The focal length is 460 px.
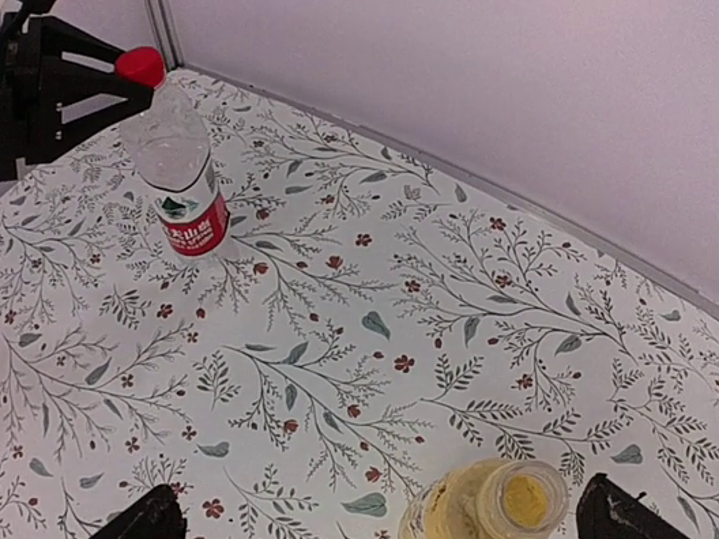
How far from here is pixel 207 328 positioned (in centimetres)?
41.7

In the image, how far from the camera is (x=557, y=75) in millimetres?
394

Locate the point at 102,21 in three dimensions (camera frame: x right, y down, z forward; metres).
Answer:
(-0.422, -0.405, 0.605)

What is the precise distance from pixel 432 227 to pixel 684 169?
0.888ft

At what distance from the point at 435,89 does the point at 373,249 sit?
20.1 cm

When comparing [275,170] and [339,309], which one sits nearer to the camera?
[339,309]

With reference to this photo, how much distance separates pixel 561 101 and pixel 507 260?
0.172 m

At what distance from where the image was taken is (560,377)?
0.379 meters

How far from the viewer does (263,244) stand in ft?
1.559

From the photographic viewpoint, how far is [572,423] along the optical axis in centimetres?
35.2

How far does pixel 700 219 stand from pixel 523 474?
0.396 m

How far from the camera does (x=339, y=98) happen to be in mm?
599

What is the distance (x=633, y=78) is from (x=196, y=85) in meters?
0.623

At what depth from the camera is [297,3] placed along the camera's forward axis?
0.518m

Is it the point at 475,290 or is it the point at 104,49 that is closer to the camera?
the point at 104,49

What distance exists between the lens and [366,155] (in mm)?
555

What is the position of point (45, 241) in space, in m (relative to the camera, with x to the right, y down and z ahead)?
(-0.393, -0.036, 0.491)

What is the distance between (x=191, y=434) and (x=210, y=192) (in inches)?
7.93

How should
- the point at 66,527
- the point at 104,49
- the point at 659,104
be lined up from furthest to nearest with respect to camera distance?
the point at 659,104, the point at 66,527, the point at 104,49

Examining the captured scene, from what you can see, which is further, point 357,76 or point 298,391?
point 357,76

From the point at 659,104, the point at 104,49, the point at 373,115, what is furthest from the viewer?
the point at 373,115

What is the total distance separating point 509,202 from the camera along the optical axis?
0.510m

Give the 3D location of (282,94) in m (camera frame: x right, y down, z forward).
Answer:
(-0.118, -0.265, 0.665)
